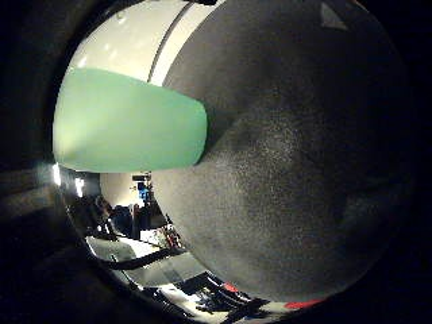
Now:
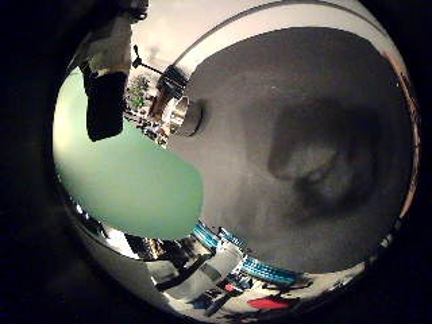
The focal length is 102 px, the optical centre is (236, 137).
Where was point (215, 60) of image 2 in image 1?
[164, 81]
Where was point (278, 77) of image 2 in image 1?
[178, 67]
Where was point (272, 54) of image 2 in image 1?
[181, 54]
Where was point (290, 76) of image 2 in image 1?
[183, 60]
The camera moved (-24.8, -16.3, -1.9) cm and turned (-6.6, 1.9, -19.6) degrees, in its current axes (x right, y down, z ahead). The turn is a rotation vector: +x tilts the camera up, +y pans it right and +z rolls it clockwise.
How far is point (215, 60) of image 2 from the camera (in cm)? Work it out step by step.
In image 1: (164, 81)
Lens distortion: too large to triangulate
Depth ≈ 55.8 cm
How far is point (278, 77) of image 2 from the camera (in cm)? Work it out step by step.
In image 1: (178, 67)
Lens distortion: too large to triangulate
Depth ≈ 27.3 cm
